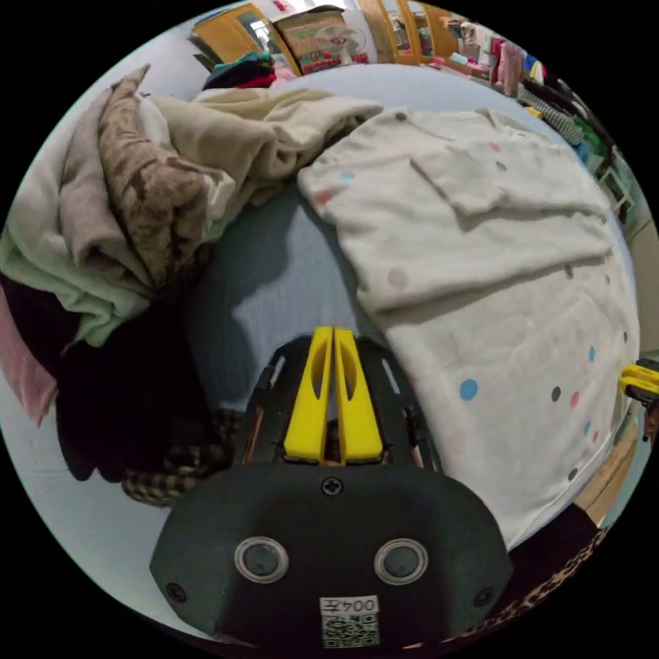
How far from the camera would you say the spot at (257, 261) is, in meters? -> 0.222 meters.
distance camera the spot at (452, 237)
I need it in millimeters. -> 146 millimeters.
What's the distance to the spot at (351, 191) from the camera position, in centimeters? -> 17.5 centimeters.
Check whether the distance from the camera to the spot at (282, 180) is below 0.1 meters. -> No.
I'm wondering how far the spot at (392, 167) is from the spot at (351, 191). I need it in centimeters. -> 6.7 centimeters.
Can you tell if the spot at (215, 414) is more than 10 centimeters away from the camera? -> Yes.
